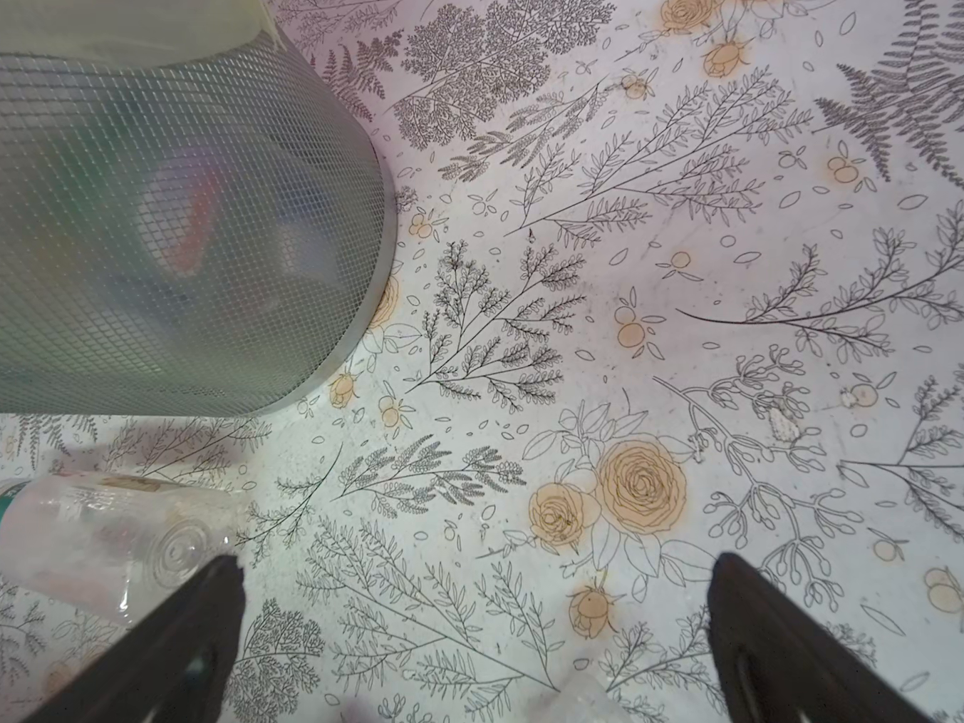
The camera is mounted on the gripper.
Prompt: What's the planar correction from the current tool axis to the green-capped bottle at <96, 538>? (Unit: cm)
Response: 20.5 cm to the left, 12.7 cm down

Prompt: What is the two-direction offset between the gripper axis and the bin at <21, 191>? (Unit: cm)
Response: 12.8 cm to the left, 5.7 cm up

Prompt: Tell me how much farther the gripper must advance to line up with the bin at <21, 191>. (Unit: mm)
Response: ~70 mm

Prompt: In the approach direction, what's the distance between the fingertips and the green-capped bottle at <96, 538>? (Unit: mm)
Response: ~115 mm

